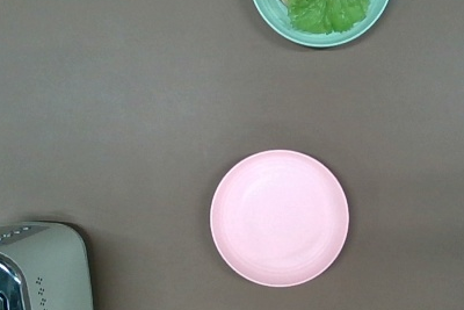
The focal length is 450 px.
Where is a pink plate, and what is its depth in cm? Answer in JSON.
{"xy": [280, 207], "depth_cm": 66.4}
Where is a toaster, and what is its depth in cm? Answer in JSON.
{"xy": [22, 273], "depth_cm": 51.2}
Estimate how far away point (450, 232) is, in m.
0.68
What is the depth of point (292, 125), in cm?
65.4
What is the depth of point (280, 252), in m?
0.67
